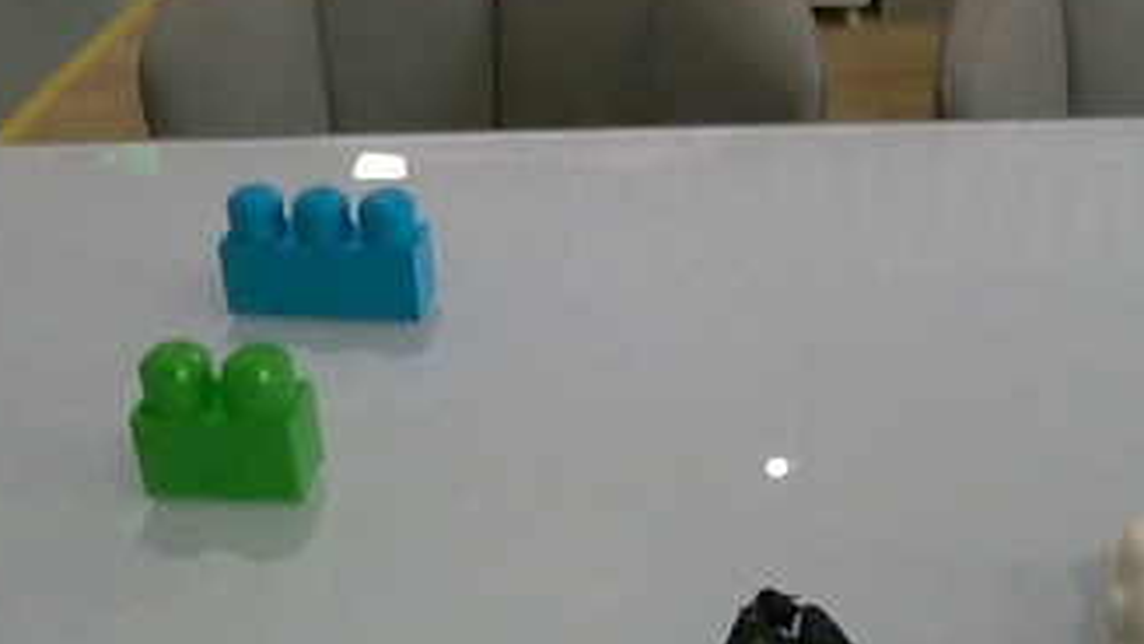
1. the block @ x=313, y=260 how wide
2.5in
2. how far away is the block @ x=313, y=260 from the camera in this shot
25.8in
